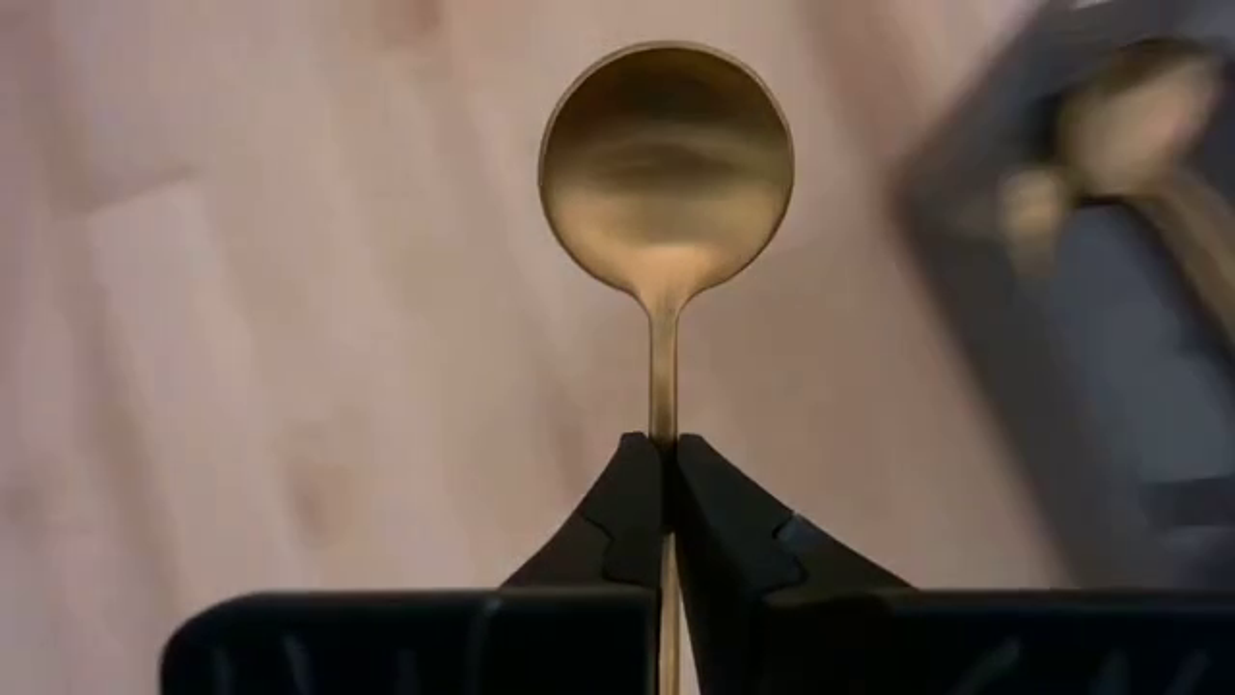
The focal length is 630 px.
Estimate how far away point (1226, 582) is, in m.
0.186
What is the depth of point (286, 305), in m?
0.204
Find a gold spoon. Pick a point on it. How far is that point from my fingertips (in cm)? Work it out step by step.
Where the fingertips would meet: at (673, 457), depth ≈ 10.9 cm
Gold spoon: at (666, 147), depth ≈ 10.3 cm
Ahead = object depth − fingertip depth = 10.3 − 10.9 = -0.6 cm
Right of the fingertips ≈ -0.2 cm
Down from the fingertips ≈ -5.2 cm
Straight-line distance = √(ahead² + right² + down²) = √((-0.6)² + (-0.2)² + (-5.2)²) = 5.2 cm
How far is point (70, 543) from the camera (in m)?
0.203
